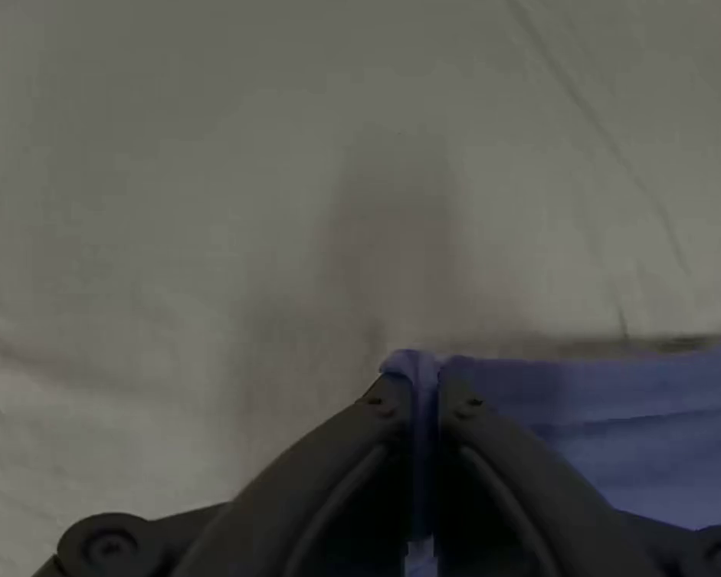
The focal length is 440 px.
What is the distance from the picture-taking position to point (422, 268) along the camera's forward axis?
0.525 feet

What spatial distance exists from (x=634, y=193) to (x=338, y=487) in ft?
0.542

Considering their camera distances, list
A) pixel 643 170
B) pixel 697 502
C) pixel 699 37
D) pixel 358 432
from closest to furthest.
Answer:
pixel 358 432 → pixel 697 502 → pixel 643 170 → pixel 699 37

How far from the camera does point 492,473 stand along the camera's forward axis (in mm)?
76

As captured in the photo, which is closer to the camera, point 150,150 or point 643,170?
point 643,170

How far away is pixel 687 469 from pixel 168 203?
0.237 m

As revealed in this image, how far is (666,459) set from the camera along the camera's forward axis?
0.123 m

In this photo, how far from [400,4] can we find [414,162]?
0.419 ft

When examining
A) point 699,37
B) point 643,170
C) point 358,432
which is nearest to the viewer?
point 358,432

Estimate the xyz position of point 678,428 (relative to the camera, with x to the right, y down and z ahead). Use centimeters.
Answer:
(11.0, 5.7, 12.6)

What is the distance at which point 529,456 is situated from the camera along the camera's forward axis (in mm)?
77

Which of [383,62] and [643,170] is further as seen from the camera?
[383,62]

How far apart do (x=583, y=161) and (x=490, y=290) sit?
3.01 inches

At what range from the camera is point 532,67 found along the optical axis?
193 mm

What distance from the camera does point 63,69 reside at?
24.7cm

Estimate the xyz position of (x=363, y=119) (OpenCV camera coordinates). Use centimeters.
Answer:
(0.0, -7.8, 19.0)

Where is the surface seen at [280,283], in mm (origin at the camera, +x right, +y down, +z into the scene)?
(-30, -1, 165)

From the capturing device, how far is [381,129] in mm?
186

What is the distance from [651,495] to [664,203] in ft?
0.398

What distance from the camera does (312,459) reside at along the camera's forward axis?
82mm

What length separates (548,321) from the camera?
0.479 ft

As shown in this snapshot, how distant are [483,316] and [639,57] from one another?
18.5 cm

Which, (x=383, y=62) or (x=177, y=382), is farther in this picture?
(x=383, y=62)
